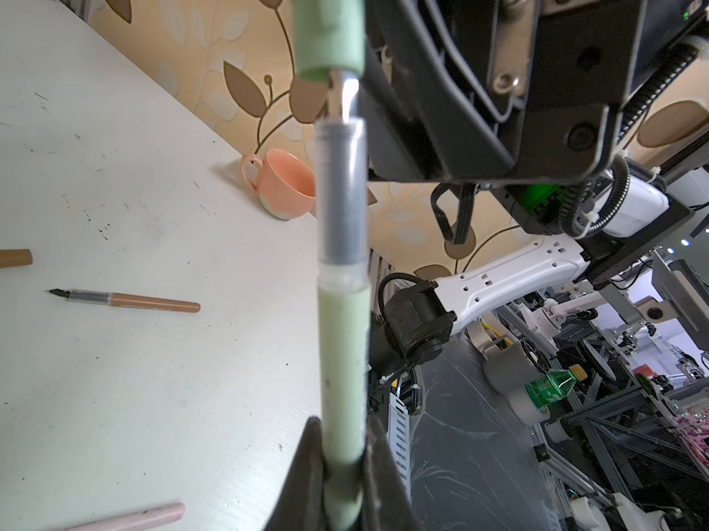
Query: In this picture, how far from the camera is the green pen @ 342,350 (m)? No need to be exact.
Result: 0.06 m
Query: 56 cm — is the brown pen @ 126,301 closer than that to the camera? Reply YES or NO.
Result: YES
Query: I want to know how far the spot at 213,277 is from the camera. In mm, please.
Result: 369 mm
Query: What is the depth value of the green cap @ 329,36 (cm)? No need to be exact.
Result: 5 cm
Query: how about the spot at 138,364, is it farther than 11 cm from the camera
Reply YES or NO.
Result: YES
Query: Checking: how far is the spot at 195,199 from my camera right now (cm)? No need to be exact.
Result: 43 cm
